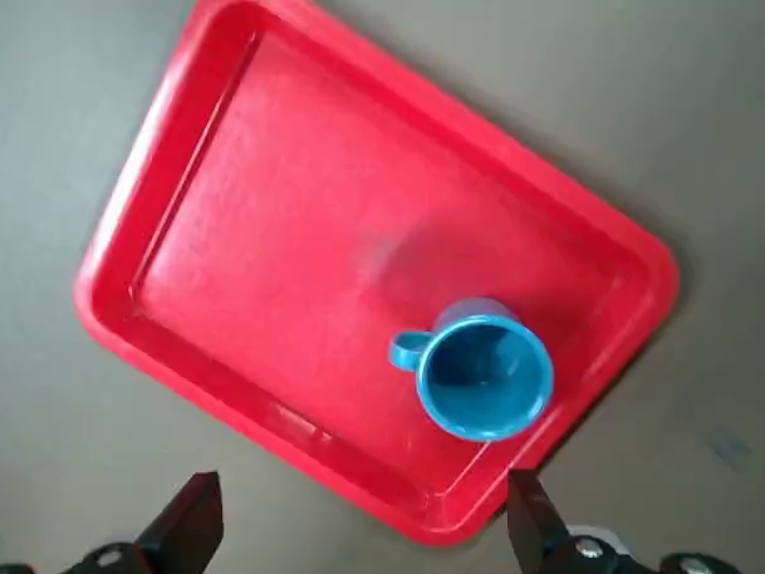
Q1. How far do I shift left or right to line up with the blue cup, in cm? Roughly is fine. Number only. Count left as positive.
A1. -7

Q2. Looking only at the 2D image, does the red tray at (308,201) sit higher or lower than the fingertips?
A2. higher

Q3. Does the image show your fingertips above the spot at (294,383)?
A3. no

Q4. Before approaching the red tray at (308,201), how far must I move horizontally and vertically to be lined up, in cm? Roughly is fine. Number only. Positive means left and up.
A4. [+5, +10]

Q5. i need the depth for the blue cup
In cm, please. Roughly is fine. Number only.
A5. 34

